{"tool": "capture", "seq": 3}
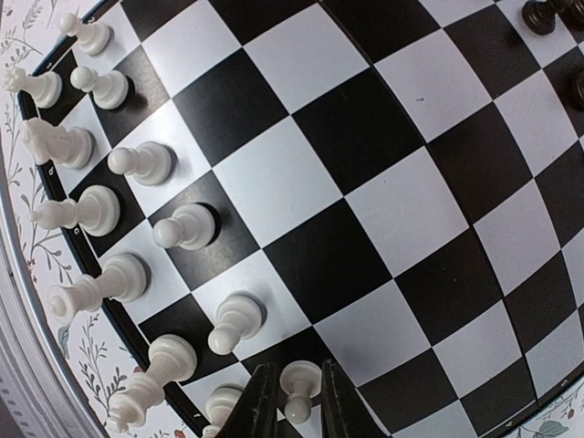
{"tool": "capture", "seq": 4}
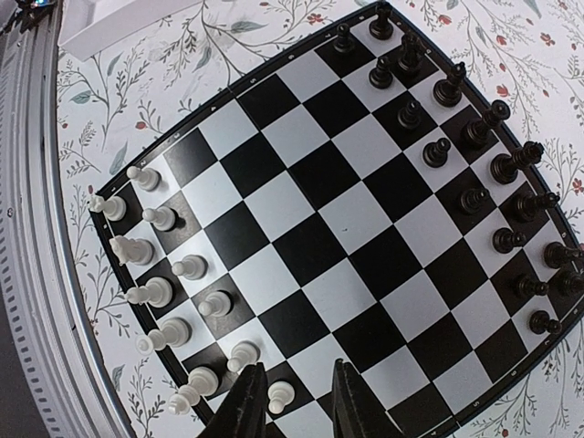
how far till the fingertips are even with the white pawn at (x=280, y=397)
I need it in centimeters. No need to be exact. Around 4 cm
